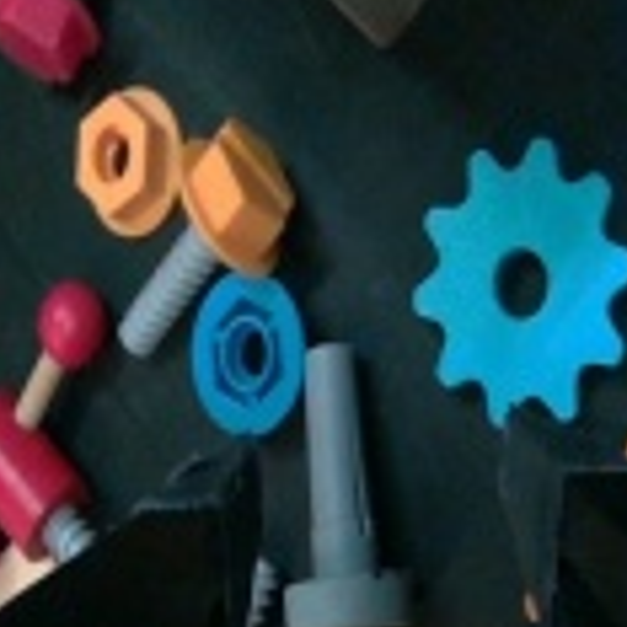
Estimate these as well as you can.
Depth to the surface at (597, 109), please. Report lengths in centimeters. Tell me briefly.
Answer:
Close to 19.0 centimeters.
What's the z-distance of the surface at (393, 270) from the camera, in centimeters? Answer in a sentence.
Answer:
Its depth is about 21.0 centimeters.
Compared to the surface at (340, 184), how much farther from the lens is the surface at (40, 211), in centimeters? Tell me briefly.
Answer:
Estimated 3.8 centimeters.
